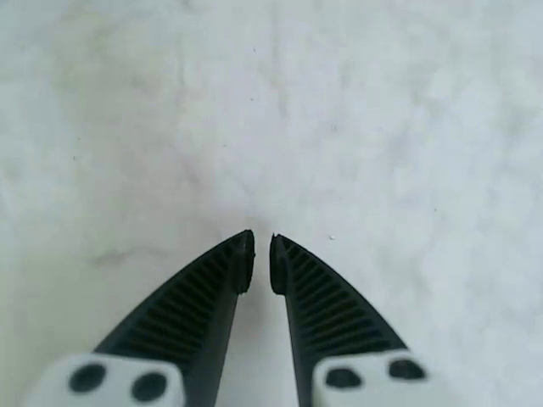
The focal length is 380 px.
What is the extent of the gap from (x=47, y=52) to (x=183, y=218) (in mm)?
96

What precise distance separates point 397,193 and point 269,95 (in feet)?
0.21

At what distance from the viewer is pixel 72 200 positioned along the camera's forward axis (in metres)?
0.16

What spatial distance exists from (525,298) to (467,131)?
0.215ft

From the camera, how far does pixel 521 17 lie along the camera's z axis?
0.515 feet

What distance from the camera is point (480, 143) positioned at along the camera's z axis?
5.92 inches

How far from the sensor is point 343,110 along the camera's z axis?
15.6 cm

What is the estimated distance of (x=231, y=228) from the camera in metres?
0.15

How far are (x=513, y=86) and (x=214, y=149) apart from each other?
0.12 m

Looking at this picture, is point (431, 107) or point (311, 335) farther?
point (431, 107)

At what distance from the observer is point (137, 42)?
16.4 cm

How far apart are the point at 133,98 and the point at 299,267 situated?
10.2 centimetres

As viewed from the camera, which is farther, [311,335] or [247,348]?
[247,348]

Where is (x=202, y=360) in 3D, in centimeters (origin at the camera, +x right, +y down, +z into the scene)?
(-1.7, 3.6, 8.7)

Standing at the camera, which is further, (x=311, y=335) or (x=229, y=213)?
(x=229, y=213)

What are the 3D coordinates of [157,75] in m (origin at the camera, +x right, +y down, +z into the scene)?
(-0.051, -0.054, 0.162)

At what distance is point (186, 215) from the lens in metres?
0.15

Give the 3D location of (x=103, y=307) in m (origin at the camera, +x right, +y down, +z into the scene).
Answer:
(-0.068, 0.040, 0.150)

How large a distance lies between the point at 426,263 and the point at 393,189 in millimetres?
30

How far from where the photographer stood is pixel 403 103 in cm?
15.5

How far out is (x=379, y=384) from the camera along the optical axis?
7.5 cm
